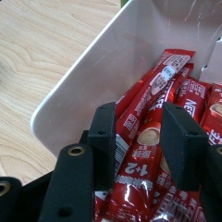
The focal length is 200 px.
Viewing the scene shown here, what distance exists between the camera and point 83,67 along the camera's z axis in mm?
109

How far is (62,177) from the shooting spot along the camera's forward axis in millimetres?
56

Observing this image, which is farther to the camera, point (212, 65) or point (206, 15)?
point (212, 65)

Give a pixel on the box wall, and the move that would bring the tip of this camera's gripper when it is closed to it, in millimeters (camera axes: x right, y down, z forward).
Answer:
(108,69), offset (-15, -33, 20)

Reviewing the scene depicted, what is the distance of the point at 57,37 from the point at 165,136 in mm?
275

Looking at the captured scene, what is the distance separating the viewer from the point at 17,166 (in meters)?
0.206

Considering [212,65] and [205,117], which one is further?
[212,65]

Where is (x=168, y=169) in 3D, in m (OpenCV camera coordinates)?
(0.031, 0.032, 0.109)

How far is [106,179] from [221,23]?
133 mm

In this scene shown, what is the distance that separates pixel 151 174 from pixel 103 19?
279 millimetres

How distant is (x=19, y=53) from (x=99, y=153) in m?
0.289

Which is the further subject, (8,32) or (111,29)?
(8,32)

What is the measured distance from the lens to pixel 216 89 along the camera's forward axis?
161 millimetres

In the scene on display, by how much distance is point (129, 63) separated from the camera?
0.501 feet

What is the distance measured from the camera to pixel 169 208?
0.278 ft

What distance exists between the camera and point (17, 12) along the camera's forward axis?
0.371m

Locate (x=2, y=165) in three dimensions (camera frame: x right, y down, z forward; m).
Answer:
(-0.111, 0.056, 0.210)

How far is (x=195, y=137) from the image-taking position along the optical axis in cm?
6.8
